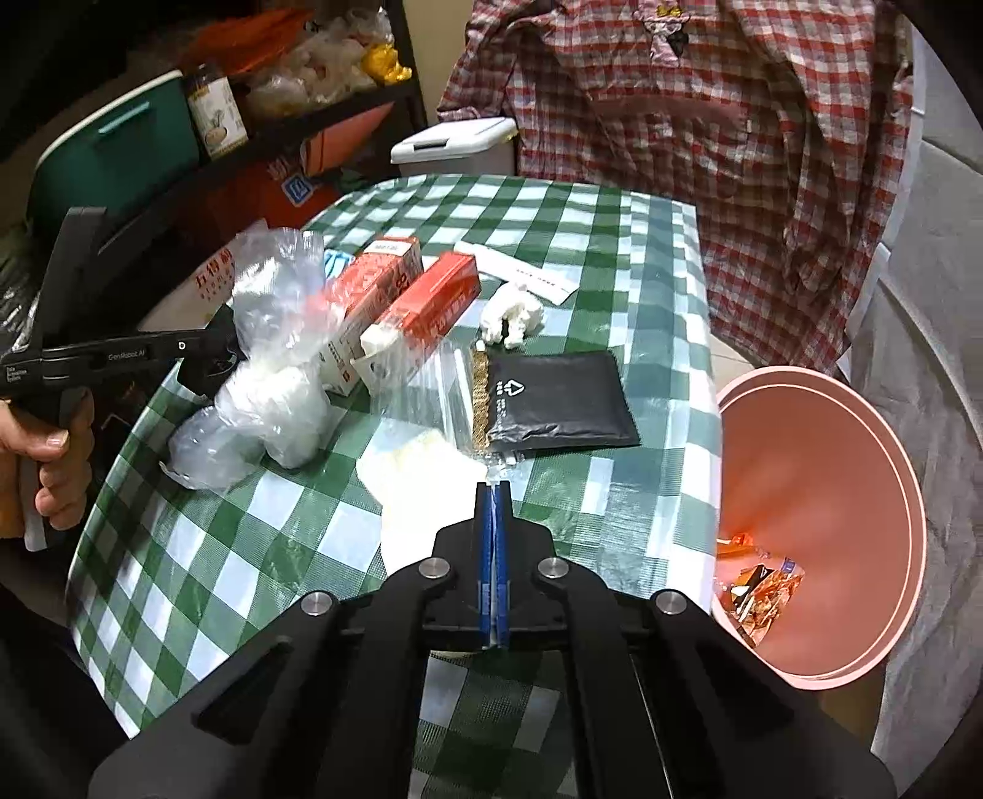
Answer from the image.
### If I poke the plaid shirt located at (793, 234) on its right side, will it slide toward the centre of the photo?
Yes.

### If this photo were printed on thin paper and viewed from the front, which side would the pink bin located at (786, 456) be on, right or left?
Right.

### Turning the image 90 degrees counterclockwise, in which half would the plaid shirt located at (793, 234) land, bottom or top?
Top.

